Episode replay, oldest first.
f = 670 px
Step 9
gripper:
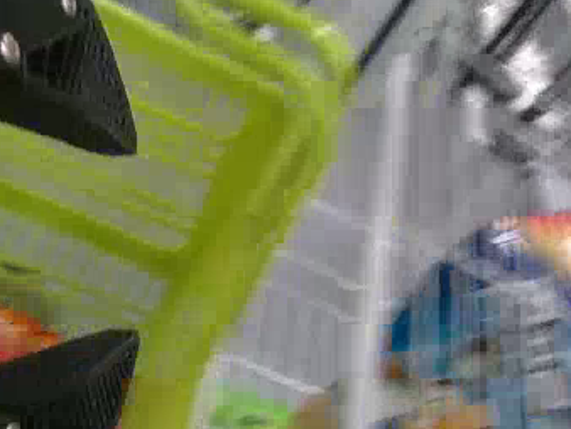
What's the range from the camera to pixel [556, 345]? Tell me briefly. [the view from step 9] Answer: 15.9 in, roughly.
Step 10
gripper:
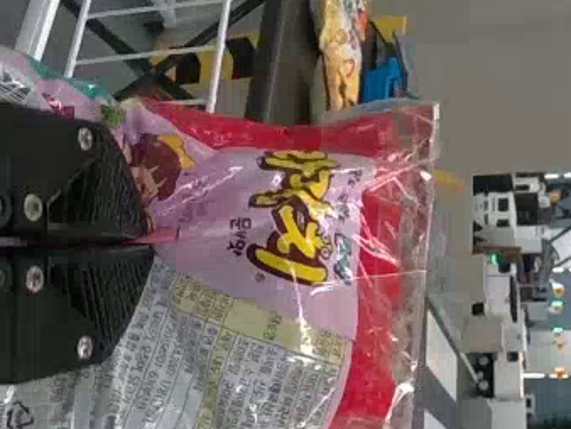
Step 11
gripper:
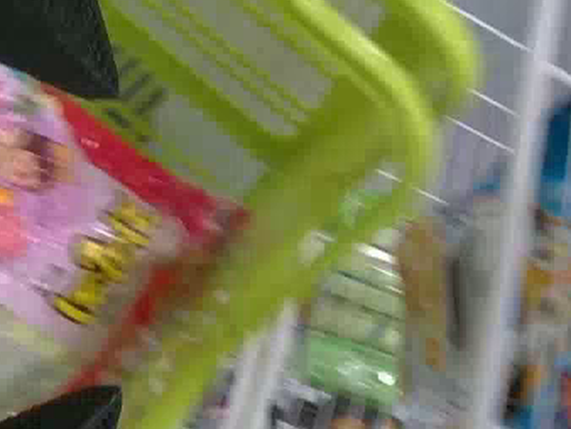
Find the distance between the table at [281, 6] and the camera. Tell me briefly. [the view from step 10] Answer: Somewhere near 44.5 in.
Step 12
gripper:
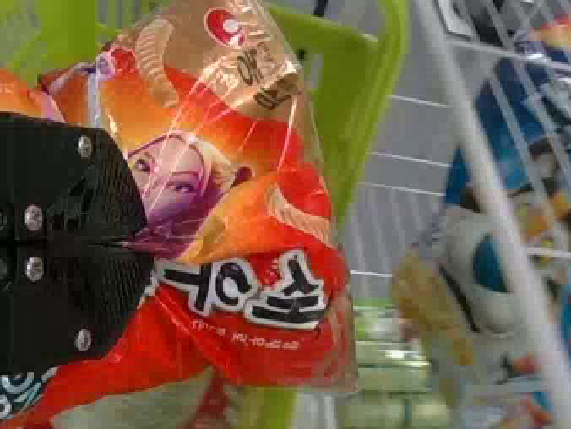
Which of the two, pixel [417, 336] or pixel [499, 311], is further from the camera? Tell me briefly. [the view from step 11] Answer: Pixel [417, 336], by depth.
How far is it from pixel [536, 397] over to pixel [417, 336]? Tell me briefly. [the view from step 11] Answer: About 4.3 in apart.
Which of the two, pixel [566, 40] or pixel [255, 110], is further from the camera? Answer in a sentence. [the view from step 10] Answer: I think pixel [566, 40].
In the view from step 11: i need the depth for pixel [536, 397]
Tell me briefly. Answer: About 15.6 in.
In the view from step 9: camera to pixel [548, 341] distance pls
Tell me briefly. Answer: 16.0 in or so.
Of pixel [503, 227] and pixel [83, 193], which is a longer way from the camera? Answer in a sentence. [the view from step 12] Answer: Pixel [503, 227] is deeper.
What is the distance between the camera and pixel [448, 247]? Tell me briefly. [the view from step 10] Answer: 226.9 in, roughly.
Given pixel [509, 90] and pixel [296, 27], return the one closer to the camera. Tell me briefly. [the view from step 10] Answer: Looks like pixel [296, 27].
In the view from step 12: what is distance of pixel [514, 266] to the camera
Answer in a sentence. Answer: It's about 10.1 in away.
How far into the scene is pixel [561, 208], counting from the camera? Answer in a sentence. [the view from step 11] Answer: It's about 16.6 in away.
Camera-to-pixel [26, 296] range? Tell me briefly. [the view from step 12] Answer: 5.1 in from the camera.
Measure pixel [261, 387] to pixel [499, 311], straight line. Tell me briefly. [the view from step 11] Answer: Roughly 10.0 in.
